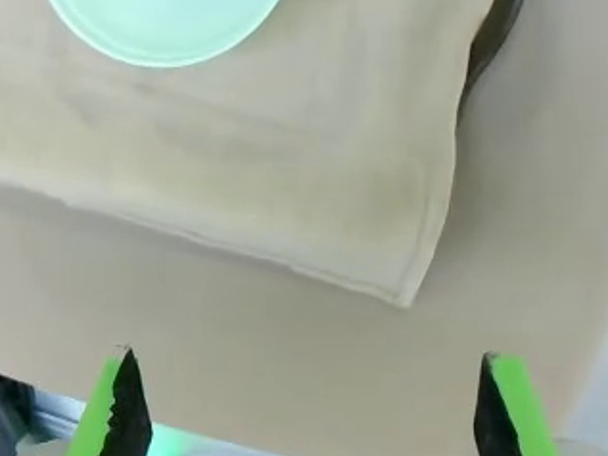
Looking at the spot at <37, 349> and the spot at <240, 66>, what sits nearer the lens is the spot at <240, 66>.
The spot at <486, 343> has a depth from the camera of 38.1cm.
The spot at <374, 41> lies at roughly 31.7cm from the camera.
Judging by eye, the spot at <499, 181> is 34.5cm from the camera.
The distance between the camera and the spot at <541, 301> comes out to 36.8cm.
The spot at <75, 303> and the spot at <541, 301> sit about 26.8cm from each other.
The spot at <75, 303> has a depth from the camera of 39.8cm.
